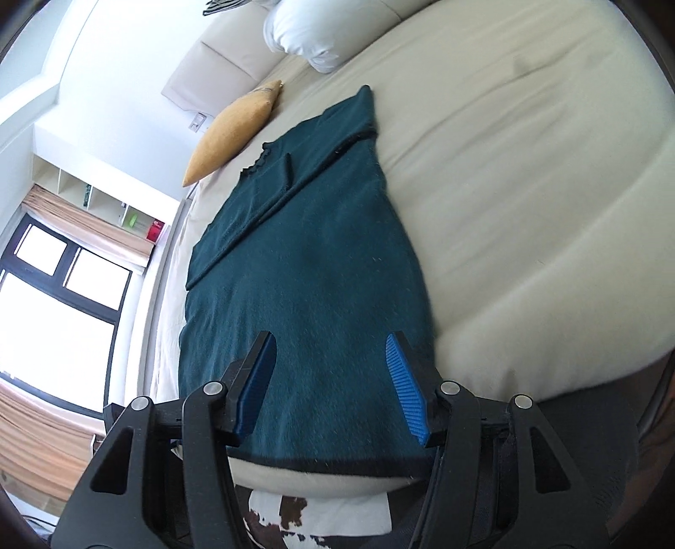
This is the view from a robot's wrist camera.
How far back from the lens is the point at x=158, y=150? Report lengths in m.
1.888

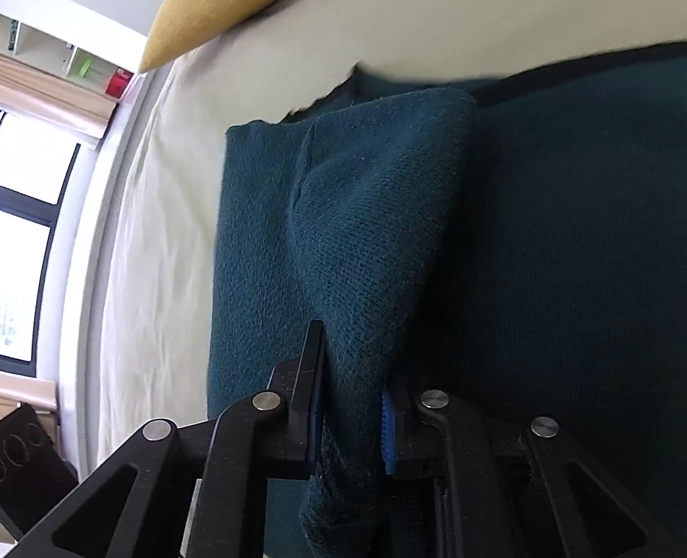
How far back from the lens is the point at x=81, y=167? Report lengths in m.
1.930

